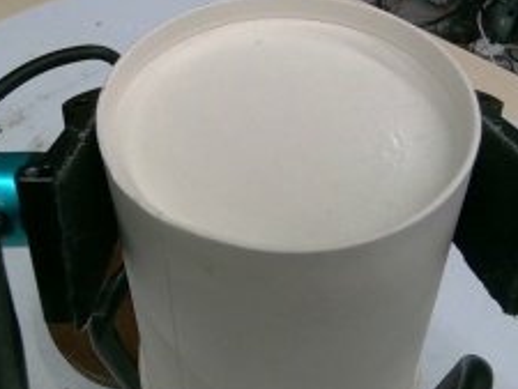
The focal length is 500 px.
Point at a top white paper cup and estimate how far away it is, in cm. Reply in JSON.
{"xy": [284, 206], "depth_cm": 7.6}
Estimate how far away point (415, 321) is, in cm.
8.8
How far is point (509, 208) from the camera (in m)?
0.083
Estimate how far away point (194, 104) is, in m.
0.092
